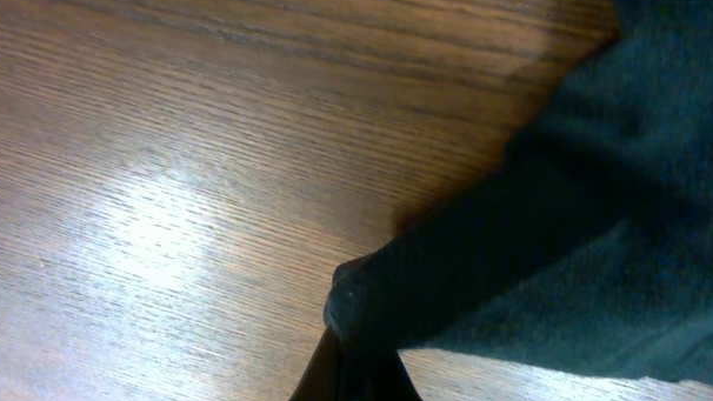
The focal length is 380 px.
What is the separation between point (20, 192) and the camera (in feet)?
0.552

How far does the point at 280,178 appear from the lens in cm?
14.1

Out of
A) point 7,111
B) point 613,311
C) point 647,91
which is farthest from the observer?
point 7,111

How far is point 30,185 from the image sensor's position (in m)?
0.165

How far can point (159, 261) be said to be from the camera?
0.549 ft

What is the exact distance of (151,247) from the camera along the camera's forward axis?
165 millimetres

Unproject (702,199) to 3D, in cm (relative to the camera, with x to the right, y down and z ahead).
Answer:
(10.5, 0.0, 11.4)

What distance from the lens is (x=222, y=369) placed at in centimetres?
18.7

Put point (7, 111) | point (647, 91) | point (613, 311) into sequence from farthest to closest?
1. point (7, 111)
2. point (613, 311)
3. point (647, 91)

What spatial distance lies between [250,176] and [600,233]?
0.406 feet

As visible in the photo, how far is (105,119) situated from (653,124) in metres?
0.186

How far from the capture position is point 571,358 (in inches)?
5.52

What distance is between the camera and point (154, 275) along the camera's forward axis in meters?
0.171

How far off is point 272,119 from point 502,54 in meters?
0.077

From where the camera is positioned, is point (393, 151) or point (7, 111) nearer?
point (393, 151)

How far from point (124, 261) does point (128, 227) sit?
0.063 feet

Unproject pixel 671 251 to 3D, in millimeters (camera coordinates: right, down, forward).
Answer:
(101, 16, 120)

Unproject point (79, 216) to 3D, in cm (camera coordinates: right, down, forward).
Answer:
(-12.1, 0.7, 16.7)

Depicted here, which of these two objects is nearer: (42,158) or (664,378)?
(664,378)

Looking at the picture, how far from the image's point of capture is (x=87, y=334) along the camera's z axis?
0.644 ft

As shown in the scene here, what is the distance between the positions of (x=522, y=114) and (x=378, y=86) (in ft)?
0.150

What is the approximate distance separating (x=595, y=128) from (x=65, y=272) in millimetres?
229
